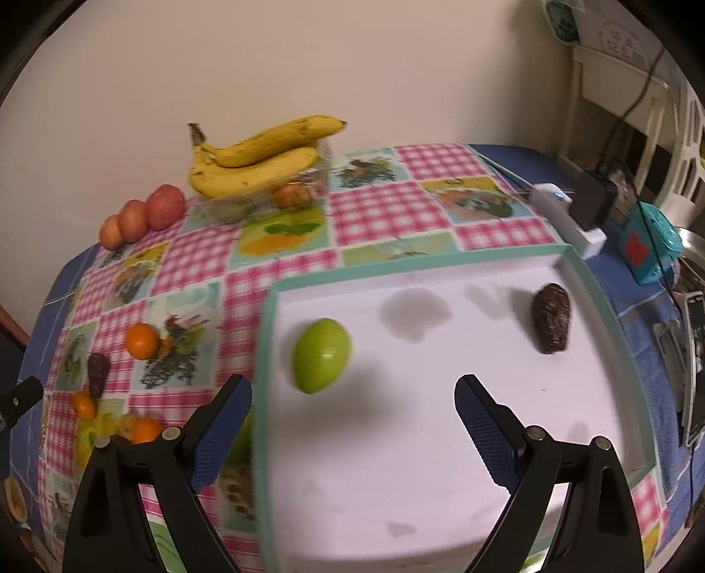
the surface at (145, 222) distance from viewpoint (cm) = 36.4
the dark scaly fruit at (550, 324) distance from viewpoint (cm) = 16.7
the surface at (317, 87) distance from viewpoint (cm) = 32.1
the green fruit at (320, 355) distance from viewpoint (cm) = 17.0
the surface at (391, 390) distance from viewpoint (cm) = 18.1
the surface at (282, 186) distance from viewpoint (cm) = 28.9
